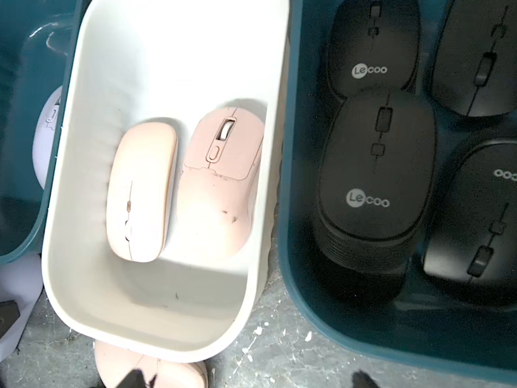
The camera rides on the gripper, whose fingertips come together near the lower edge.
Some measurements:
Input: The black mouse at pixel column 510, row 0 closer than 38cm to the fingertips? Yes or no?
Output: Yes
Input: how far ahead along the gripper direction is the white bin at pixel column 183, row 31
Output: 225mm in the pointing direction.
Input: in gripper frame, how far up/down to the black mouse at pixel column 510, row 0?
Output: Move 107mm up.
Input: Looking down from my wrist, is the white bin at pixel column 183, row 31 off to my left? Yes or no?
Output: Yes
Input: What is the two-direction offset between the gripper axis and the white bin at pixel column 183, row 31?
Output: You'd move 58mm left and 95mm up.
